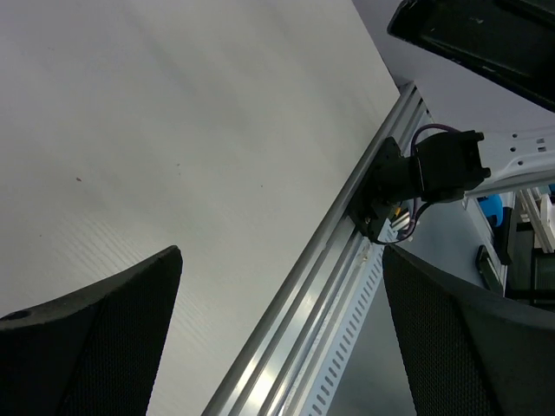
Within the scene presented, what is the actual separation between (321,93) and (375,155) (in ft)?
0.45

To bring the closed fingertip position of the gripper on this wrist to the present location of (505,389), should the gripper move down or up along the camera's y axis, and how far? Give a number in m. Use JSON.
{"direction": "down", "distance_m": 0.017}

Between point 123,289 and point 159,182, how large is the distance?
21.5 cm

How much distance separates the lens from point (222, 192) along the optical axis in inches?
13.41

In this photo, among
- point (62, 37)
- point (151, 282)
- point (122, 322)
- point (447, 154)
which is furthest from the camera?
point (447, 154)

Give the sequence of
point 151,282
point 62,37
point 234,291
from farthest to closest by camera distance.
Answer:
point 234,291
point 62,37
point 151,282

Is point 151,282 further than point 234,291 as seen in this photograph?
No

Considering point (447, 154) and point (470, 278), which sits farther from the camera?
point (470, 278)

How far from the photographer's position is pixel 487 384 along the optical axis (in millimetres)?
72

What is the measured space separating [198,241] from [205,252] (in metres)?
0.01

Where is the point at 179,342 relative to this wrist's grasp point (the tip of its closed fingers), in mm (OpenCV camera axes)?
(-85, 94, 135)

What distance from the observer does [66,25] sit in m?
0.27

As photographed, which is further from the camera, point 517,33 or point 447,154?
point 447,154

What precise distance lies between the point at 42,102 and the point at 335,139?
0.35m

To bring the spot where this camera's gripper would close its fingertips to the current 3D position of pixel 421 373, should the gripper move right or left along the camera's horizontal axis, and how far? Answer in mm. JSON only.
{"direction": "right", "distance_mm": 45}

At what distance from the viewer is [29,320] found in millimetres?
71

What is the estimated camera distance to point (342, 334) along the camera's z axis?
1.380ft

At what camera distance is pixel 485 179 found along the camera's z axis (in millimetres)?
413

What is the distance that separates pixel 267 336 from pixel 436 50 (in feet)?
0.98

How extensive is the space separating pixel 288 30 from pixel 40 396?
48.3cm

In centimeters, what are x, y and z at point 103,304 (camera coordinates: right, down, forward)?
(-4.6, 2.4, 8.6)

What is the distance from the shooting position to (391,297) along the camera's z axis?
5.31 inches

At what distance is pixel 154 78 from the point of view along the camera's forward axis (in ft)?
1.02

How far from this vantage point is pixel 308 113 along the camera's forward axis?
0.46 metres

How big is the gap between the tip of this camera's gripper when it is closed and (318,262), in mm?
277

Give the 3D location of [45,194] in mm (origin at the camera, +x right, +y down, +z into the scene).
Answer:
(-167, -11, 238)

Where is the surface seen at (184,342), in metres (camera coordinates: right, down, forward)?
(-0.083, 0.113, 0.287)
